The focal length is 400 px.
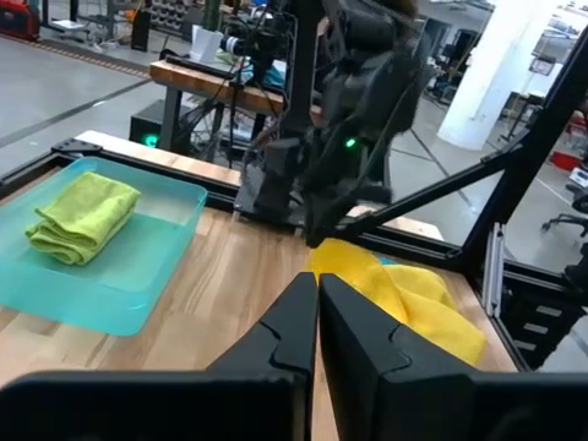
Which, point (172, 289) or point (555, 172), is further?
point (555, 172)

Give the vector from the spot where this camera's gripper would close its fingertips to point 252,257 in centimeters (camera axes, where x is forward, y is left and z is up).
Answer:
(48.0, 6.9, -3.5)

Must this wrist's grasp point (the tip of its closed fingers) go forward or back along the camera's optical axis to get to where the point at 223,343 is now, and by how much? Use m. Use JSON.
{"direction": "forward", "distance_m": 0.321}

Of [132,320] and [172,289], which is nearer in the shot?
[132,320]

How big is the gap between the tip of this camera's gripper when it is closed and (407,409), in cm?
6.0

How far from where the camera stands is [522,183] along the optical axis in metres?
0.64

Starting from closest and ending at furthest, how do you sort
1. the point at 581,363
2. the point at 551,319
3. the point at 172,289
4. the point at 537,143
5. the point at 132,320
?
1. the point at 132,320
2. the point at 172,289
3. the point at 537,143
4. the point at 551,319
5. the point at 581,363

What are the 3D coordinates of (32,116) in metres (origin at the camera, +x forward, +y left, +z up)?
(3.059, 2.055, 0.813)

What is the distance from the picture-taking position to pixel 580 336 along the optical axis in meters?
2.40

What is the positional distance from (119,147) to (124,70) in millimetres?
4488

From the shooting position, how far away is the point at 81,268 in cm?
46.6

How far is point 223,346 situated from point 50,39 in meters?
5.70

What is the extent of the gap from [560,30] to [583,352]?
341.6cm

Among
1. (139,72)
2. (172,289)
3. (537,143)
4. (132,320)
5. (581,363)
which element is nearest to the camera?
(132,320)

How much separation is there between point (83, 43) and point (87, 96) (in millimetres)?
1463

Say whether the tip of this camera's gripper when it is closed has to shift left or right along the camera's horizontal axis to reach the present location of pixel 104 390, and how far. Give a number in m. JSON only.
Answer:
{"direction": "left", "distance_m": 0.024}

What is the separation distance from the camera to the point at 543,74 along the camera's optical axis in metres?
4.25

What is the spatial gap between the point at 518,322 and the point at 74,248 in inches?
29.98

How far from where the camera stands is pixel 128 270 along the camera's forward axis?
0.49 meters

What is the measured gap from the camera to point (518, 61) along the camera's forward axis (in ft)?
13.48

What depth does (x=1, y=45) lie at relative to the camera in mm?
4401

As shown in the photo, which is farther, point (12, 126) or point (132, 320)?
point (12, 126)

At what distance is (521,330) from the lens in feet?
2.48

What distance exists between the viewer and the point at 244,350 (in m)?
0.06

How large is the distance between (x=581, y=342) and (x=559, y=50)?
325.3 cm

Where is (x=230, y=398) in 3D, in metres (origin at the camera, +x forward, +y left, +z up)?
(0.034, 0.005, -0.015)

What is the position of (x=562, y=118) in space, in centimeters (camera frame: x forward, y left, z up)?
(58.1, -39.2, 14.9)
